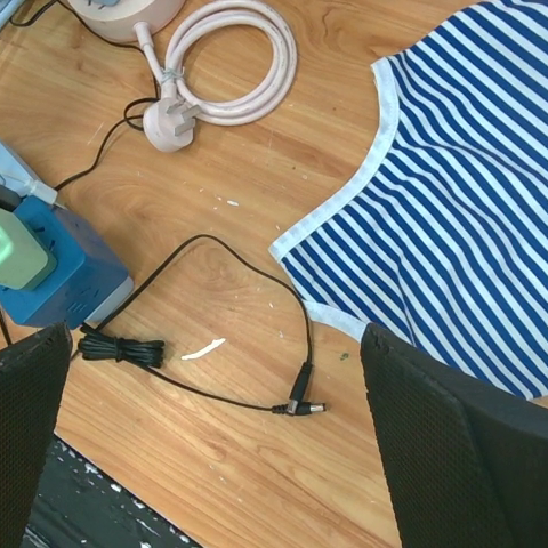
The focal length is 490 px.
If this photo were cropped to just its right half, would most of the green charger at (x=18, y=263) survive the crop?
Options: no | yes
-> no
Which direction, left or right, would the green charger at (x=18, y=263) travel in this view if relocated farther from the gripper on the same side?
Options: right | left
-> left
